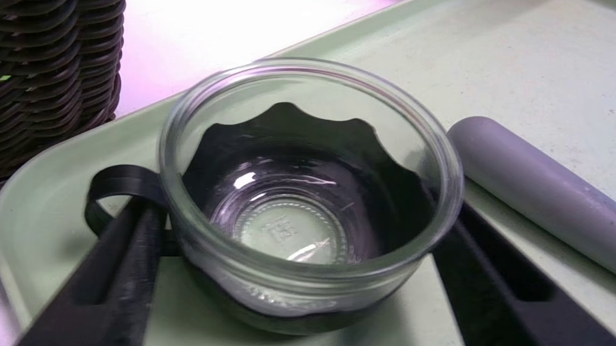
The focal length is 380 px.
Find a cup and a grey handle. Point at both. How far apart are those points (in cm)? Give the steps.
Cup: at (308, 185), depth ~ 13.4 cm
Grey handle: at (539, 197), depth ~ 13.7 cm
Difference across the image ~ 8.4 cm
Depth difference = 13.7 - 13.4 = 0.3 cm
Total distance = sqrt(difference across the image**2 + depth difference**2) = sqrt(8.4**2 + 0.3**2) = 8.4 cm
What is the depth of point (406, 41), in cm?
22.2
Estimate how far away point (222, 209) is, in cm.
12.8
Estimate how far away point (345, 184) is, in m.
0.13
